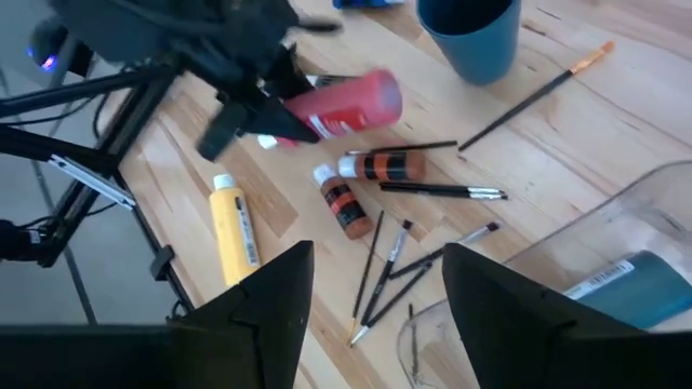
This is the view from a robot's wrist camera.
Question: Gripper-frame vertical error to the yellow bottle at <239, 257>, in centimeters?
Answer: down 18.6 centimeters

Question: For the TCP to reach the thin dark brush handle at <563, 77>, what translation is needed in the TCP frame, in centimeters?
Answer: right 21.1 centimeters, up 4.5 centimeters, forward 28.0 centimeters

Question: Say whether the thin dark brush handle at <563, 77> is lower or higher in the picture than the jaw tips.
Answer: higher

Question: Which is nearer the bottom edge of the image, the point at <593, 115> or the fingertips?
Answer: the fingertips

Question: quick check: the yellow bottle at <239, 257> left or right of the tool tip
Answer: left

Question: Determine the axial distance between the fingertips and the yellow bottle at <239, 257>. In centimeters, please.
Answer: around 31.5 centimeters

